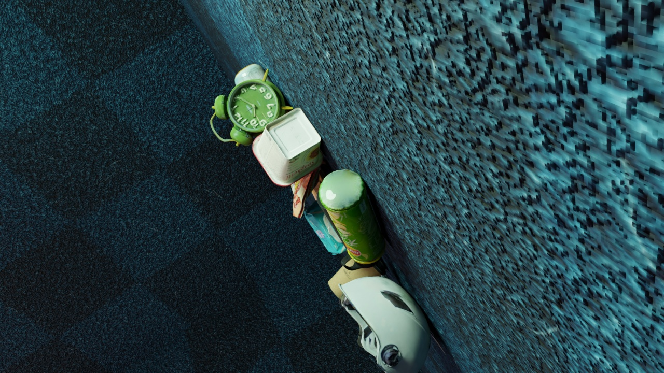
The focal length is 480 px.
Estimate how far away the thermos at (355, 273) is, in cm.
116.5
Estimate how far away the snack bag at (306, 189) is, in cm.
106.0
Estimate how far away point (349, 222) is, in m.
0.90
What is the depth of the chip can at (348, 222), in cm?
78.5
